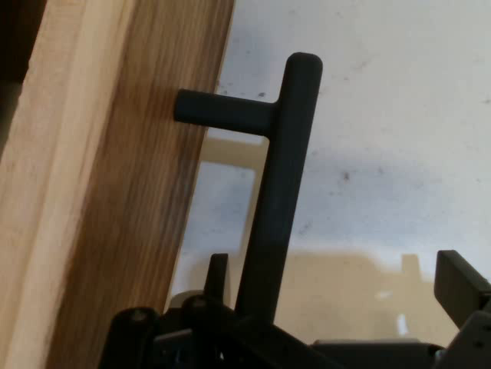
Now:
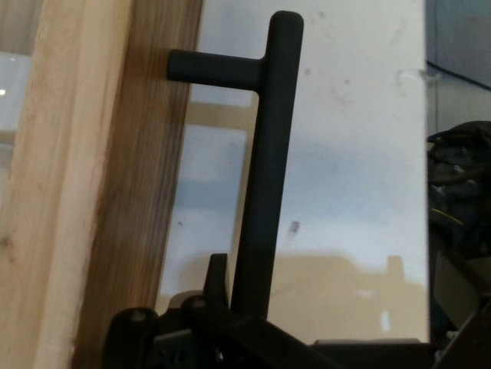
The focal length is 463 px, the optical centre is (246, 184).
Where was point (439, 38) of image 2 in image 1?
out of view
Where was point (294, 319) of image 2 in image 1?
out of view
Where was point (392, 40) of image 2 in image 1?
out of view
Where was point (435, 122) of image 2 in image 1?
out of view
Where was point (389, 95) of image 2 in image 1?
out of view
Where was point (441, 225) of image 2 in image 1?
out of view
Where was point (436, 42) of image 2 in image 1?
out of view
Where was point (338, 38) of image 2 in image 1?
out of view
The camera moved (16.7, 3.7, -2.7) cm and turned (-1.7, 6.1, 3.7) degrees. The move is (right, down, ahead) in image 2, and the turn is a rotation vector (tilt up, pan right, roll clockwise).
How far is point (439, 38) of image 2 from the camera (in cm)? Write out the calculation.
Same point in image 1: out of view, so can't triangulate
Depth by eye ~ 85.4 cm
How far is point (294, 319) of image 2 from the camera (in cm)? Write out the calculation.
Same point in image 1: out of view, so can't triangulate
Depth by eye ~ 24.5 cm
